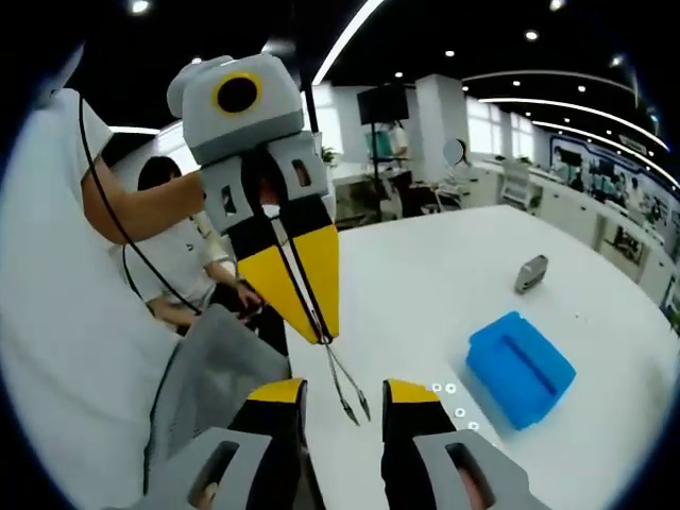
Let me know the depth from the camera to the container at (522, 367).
roughly 25 cm
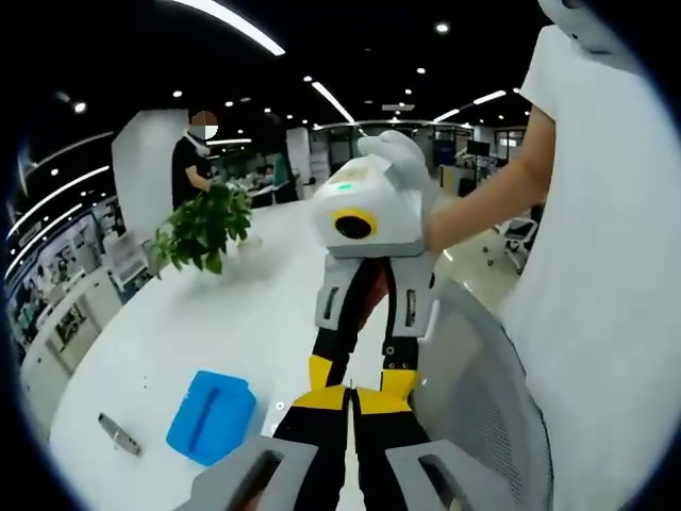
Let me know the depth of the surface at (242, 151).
roughly 455 cm
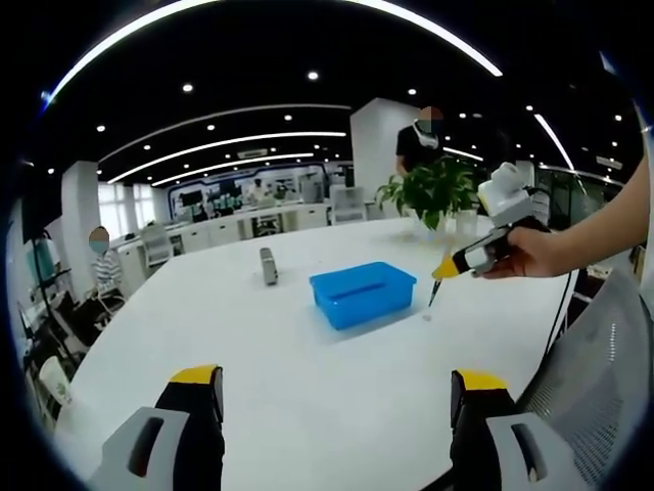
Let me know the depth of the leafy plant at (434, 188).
roughly 64 cm
